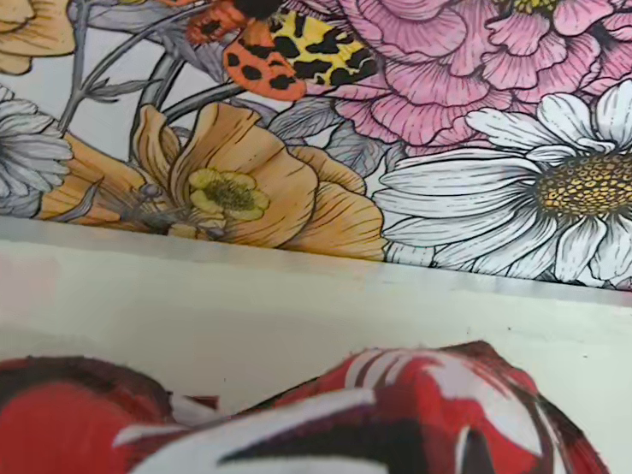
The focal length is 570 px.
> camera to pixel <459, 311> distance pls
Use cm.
49.4 cm
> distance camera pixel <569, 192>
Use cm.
43.3 cm
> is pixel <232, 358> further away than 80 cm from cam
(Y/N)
N
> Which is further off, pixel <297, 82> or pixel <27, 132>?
pixel <27, 132>
